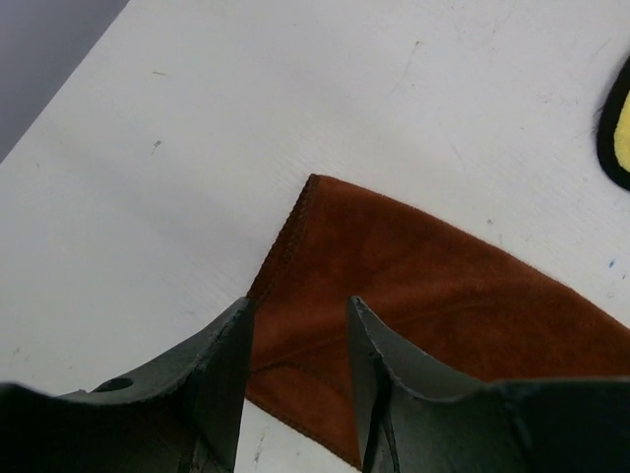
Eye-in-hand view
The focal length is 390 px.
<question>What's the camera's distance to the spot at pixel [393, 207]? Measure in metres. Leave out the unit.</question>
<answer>0.238</answer>
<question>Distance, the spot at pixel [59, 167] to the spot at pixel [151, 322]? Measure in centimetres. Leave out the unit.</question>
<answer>12.5</answer>
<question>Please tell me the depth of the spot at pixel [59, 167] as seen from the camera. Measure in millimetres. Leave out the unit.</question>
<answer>260</answer>
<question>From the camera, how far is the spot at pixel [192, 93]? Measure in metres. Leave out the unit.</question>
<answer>0.256</answer>
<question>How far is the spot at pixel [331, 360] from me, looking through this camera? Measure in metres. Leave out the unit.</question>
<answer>0.234</answer>
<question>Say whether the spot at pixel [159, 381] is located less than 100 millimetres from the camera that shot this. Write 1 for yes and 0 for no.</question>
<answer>1</answer>
